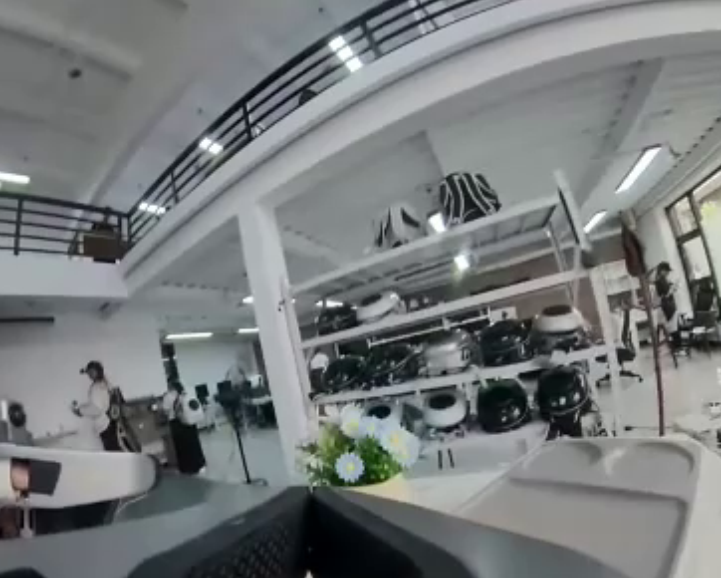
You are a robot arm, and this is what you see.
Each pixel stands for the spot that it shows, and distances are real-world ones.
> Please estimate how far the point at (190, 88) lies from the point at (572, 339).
5.03 metres.
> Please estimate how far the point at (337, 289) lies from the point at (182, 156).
2.54 metres.
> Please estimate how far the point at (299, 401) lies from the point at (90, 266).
3.33 metres.
